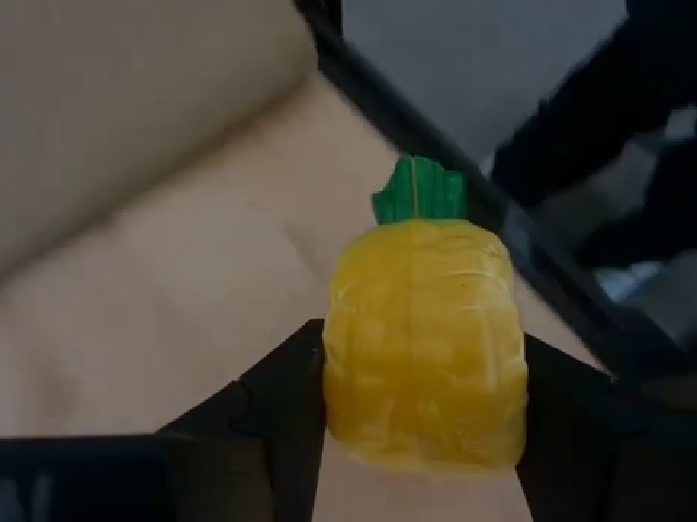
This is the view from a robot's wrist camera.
<question>Say how far the surface at (x=234, y=110) is from the surface at (x=386, y=444).</question>
<answer>15.2cm.</answer>
<question>Which is farther away in this picture, the green crown at pixel (x=417, y=190) or the surface at (x=188, y=199)?</question>
<answer>The surface at (x=188, y=199).</answer>
<question>Estimate the distance from the camera to the surface at (x=311, y=384).</question>
<answer>8.1cm.</answer>
<question>Which lies at the greater depth: the surface at (x=665, y=374) or the surface at (x=183, y=406)?</question>
<answer>The surface at (x=183, y=406).</answer>
<question>What's the distance to the surface at (x=234, y=110) from the camera position?</question>
<answer>19.1cm.</answer>
